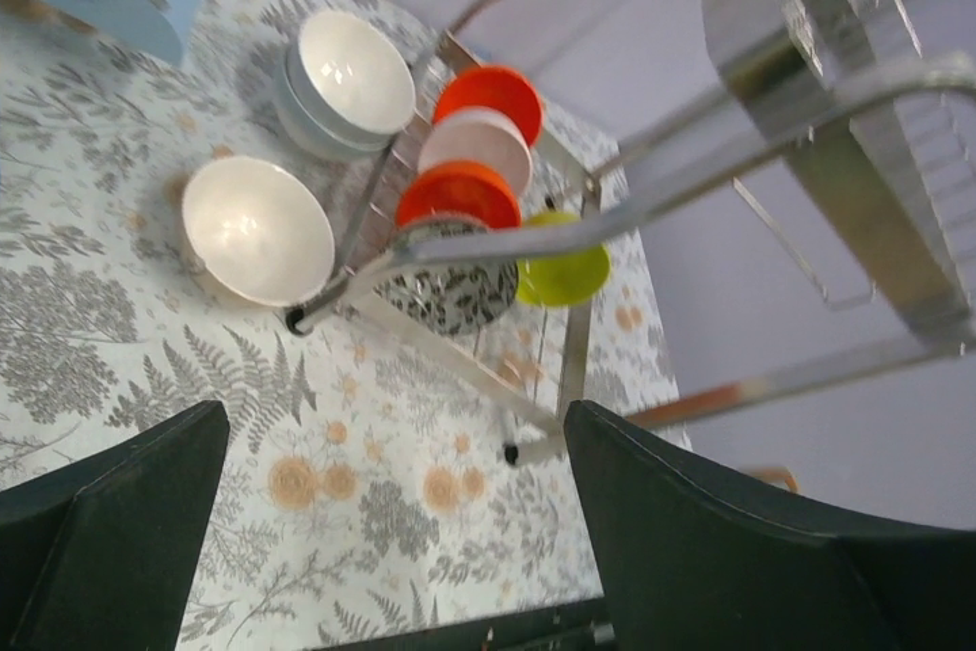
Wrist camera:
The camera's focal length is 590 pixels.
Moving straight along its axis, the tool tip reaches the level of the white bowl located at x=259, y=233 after 11.0 inches.
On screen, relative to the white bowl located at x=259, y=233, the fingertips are lower.
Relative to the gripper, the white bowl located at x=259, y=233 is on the left.
